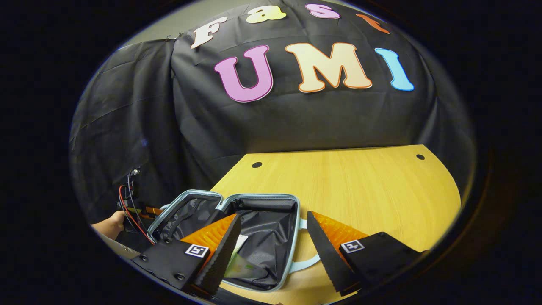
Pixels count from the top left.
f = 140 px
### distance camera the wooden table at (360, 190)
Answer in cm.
39.2 centimetres

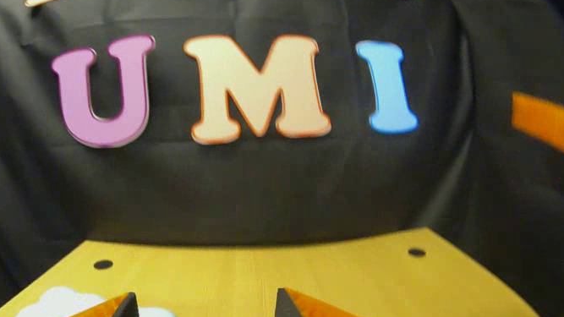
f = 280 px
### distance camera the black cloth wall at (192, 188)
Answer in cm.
67.3 centimetres

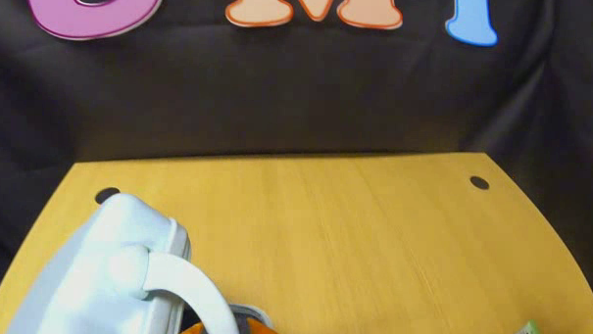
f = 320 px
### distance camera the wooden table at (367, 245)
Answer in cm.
50.3 centimetres

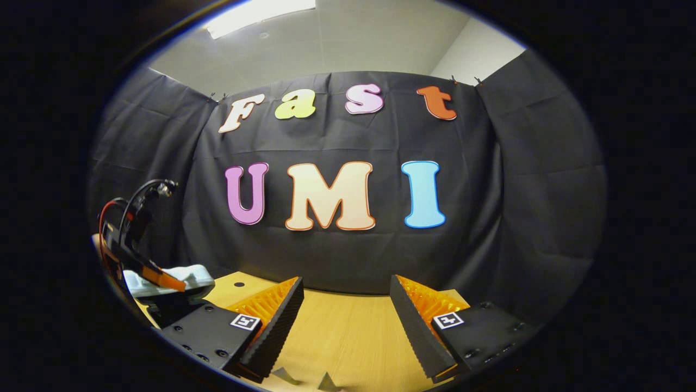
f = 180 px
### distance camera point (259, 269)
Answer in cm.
72.3 centimetres

